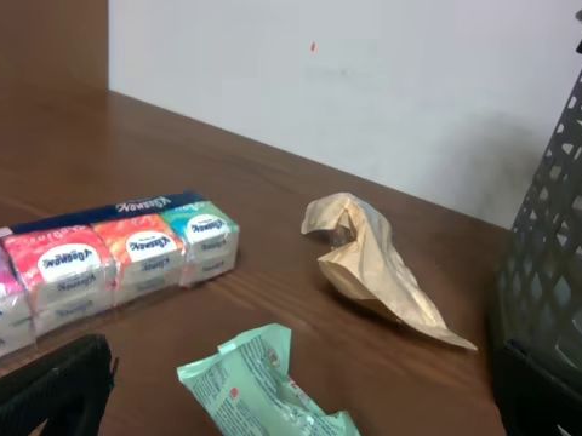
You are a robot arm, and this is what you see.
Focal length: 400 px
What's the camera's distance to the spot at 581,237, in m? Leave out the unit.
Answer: 0.242
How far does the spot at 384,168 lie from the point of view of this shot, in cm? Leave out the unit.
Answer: 61.2
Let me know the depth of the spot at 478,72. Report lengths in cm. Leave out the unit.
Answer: 50.9
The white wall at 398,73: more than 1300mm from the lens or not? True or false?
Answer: false
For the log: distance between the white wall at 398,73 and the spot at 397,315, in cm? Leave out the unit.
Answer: 35.7
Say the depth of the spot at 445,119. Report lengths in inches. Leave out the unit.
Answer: 21.6
